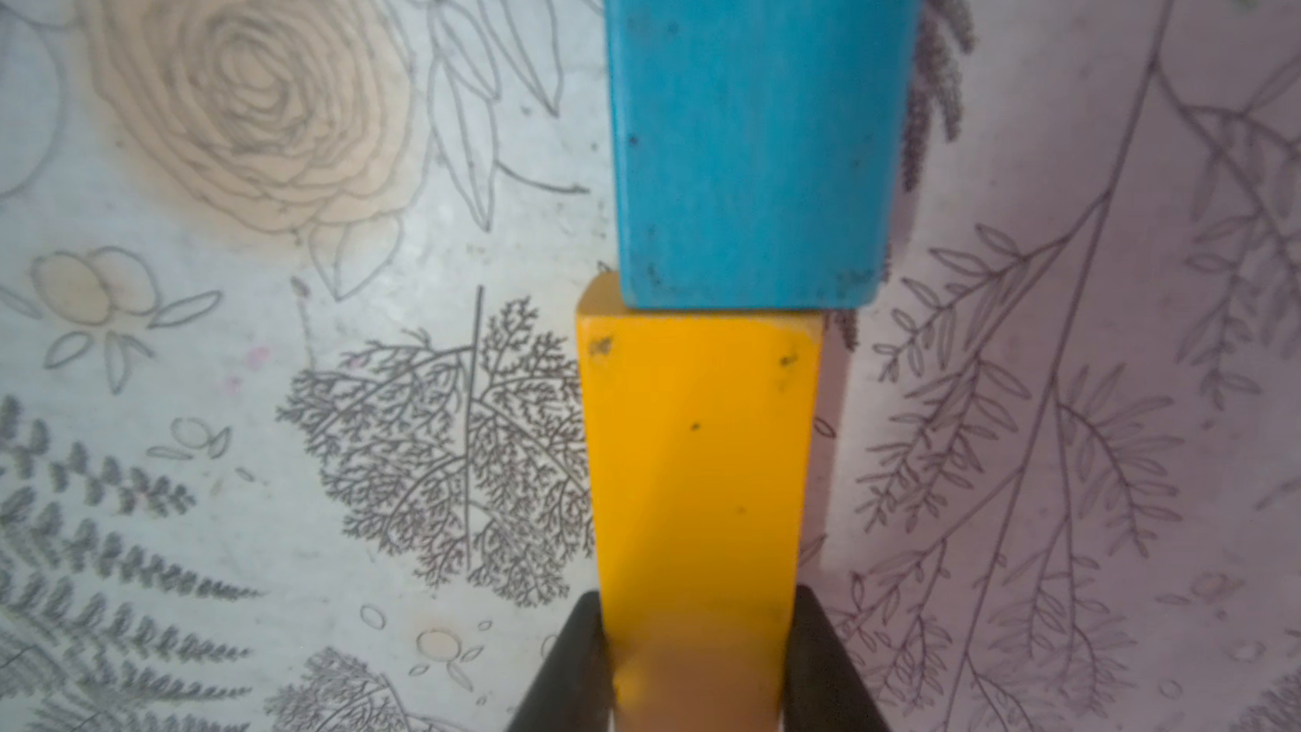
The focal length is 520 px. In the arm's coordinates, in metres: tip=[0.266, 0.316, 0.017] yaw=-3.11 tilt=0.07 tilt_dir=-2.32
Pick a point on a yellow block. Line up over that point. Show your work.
Yellow block: pixel (697, 386)
Spot straight below the gripper: (694, 625)
Error right in the picture ≈ 0.000 m
Error up in the picture ≈ 0.052 m
Picture right, in the arm's axes = (cos(yaw), sin(yaw)) = (cos(-3.11), sin(-3.11)) = (-1.000, -0.032)
Picture up, in the arm's axes = (-sin(yaw), cos(yaw)) = (0.032, -1.000)
Move = error right × picture right + error up × picture up = 0.000 × (-1.000, -0.032) + 0.052 × (0.032, -1.000) = (0.002, -0.052) m
Goal = tip + move = (0.266, 0.316) + (0.002, -0.052) = (0.268, 0.264) m
Distance to move = √(0.002² + (-0.052)²) = 0.052 m
Lined up already (within 0.02 m)? 0.052 ≥ 0.02, so no
